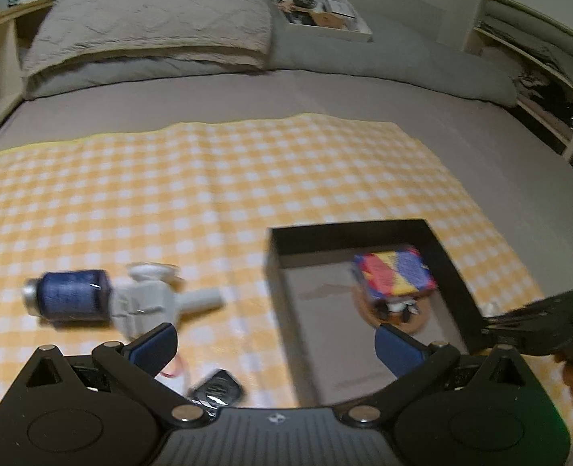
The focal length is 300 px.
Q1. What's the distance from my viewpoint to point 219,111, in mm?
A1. 603 mm

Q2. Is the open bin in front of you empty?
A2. No, there are some items inside it, including a colorful one.

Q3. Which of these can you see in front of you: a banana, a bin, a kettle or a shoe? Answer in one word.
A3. Bin

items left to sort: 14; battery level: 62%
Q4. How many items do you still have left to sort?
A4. I have 14 items left to sort.

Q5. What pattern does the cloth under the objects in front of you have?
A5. It has a yellow and white checked pattern.

